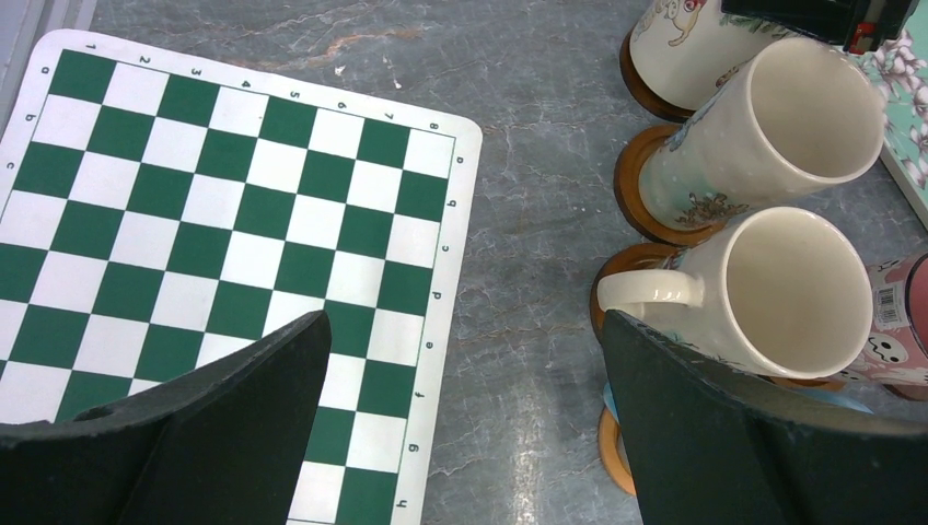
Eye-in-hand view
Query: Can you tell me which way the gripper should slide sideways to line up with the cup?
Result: right
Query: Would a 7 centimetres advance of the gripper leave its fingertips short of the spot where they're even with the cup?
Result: Yes.
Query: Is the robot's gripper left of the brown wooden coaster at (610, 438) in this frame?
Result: Yes.
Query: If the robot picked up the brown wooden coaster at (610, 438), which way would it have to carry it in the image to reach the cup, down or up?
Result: up
